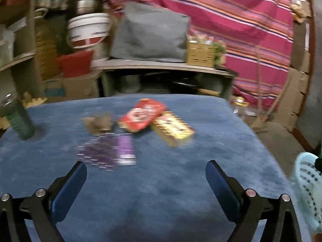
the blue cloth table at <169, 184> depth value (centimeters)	20.6
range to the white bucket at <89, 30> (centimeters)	73.8
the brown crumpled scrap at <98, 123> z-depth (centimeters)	28.6
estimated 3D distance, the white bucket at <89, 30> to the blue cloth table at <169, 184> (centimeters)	93.9
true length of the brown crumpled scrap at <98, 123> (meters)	0.062
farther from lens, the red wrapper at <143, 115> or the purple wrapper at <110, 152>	red wrapper
